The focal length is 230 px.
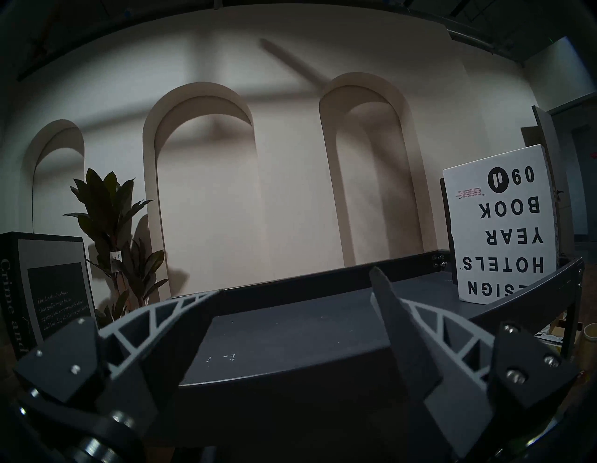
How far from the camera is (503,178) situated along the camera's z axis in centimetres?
26.8

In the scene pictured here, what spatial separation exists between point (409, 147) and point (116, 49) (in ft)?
8.690

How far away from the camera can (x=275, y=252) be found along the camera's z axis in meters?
1.559

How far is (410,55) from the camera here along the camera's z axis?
176.7 centimetres

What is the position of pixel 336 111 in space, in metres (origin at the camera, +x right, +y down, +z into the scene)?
(0.349, -1.024, 1.850)

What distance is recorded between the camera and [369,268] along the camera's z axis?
527mm

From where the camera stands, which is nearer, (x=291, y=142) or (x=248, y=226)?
(x=291, y=142)

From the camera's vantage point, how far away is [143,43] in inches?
58.03

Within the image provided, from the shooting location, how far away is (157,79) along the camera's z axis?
4.880 ft

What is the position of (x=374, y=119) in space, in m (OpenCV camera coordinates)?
(0.687, -0.986, 1.892)

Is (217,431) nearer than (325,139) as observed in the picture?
Yes

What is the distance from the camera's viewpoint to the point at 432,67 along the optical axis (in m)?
1.789

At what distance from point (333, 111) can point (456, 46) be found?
201.3 centimetres

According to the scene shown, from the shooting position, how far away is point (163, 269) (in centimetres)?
158.6

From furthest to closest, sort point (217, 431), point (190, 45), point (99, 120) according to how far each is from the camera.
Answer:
point (190, 45) → point (99, 120) → point (217, 431)

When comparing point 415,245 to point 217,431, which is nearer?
point 217,431

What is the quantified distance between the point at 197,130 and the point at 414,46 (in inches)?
83.05

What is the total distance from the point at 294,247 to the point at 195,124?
124.3 centimetres

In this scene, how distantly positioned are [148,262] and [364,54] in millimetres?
2297

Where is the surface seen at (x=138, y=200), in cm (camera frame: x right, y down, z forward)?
(-107.0, -22.4, 144.6)

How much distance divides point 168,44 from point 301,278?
7.075 feet

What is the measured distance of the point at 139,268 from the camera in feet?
4.508

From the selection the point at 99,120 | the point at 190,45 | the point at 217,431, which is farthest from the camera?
the point at 190,45
